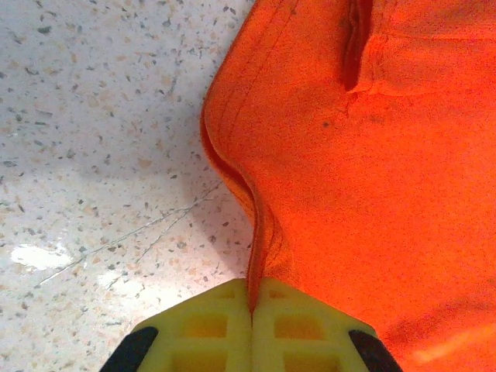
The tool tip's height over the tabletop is 5 cm.
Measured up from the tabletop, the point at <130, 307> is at 0 cm.
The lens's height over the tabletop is 13 cm.
